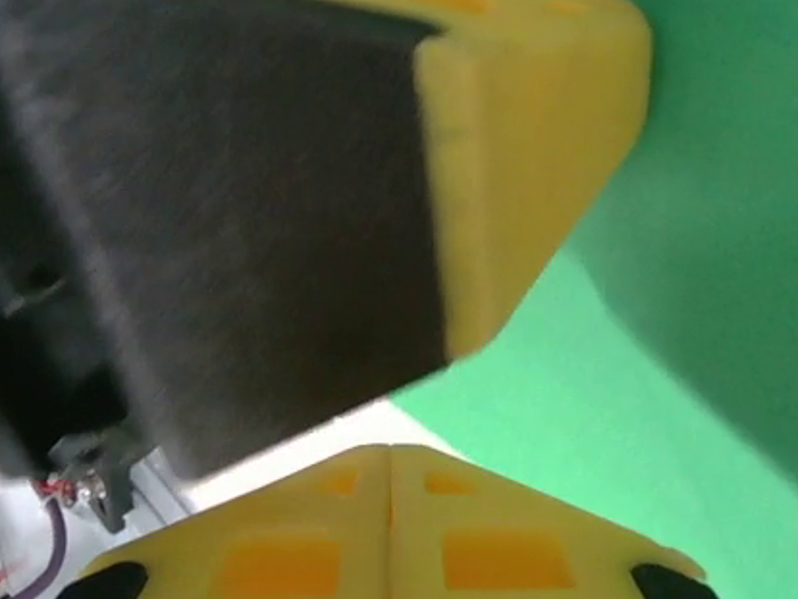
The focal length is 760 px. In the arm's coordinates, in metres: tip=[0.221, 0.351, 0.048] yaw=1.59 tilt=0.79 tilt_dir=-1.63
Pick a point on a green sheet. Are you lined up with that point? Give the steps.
Green sheet: pixel (750, 368)
Where the gripper would land if lowered vertically: (568, 354)
Gap right in the image ≈ 0.026 m
Gap up in the image ≈ 0.010 m
Image right, in the arm's axes = (cos(yaw), sin(yaw)) = (cos(1.59), sin(1.59)) = (-0.019, 1.000)
Image up, in the arm's axes = (-sin(yaw), cos(yaw)) = (-1.000, -0.019)
Move = gap right · image right + gap up · image up = 0.026 · (-0.019, 1.000) + 0.010 · (-1.000, -0.019) = (-0.010, 0.026) m
Goal = tip + move = (0.221, 0.351) + (-0.010, 0.026) = (0.211, 0.377) m
Length of the move = √((-0.010)² + 0.026²) = 0.028 m
Lined up (within 0.02 m)? 0.028 ≥ 0.02, so no
